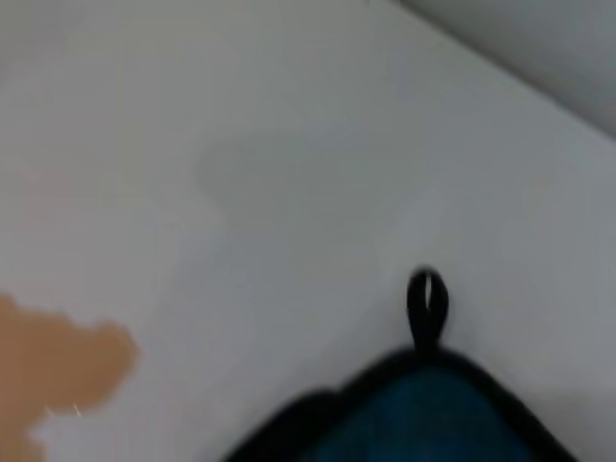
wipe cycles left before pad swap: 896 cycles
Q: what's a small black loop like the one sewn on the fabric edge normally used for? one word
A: Hanging
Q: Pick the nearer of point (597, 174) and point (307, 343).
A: Point (307, 343)
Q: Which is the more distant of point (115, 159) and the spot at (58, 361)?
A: Point (115, 159)
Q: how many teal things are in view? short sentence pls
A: There is one teal thing in view.
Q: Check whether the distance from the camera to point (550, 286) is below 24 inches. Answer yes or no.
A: Yes
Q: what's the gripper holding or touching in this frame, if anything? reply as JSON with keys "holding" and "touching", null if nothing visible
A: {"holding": null, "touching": null}
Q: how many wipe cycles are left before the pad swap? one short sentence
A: There are 896 cycles left before the pad swap.
